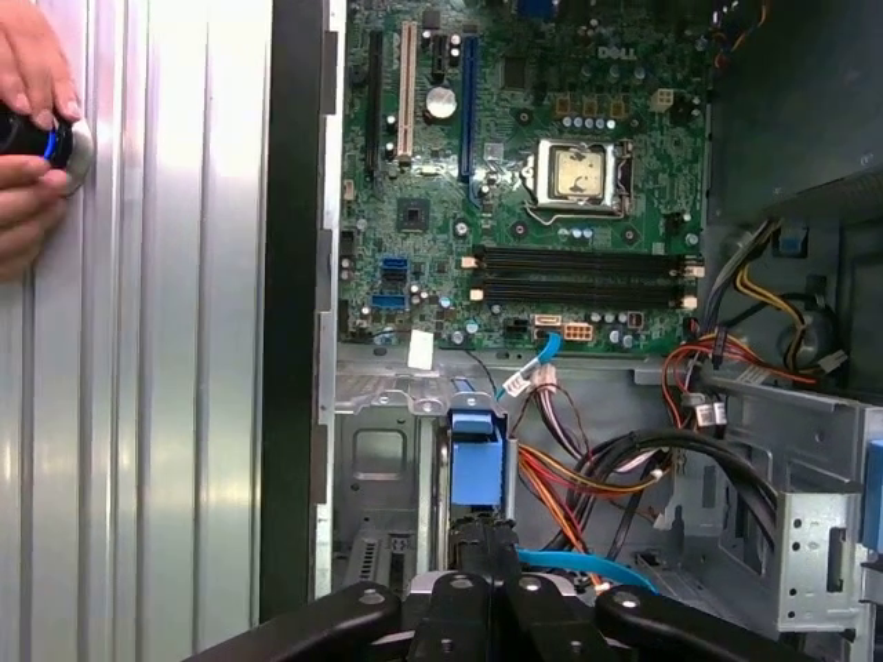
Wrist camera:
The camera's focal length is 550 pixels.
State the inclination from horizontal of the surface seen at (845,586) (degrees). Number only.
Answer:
2
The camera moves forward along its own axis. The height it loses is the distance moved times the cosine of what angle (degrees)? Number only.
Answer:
4
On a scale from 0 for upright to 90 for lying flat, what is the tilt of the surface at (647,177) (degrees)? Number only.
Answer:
89
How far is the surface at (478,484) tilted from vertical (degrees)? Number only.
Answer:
89
